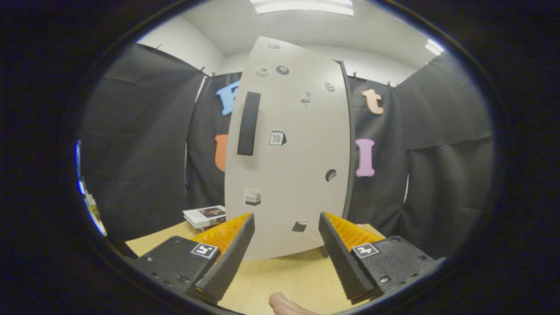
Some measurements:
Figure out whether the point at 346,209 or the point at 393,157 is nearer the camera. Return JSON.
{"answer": "point at 346,209"}
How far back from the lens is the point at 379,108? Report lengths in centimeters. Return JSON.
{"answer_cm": 94.9}
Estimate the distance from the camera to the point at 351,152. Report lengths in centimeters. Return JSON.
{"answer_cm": 41.8}
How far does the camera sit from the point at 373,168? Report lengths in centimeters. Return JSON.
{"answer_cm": 93.0}
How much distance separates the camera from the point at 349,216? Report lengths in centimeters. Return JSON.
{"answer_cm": 94.8}
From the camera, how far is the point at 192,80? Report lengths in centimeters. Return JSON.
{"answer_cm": 86.1}
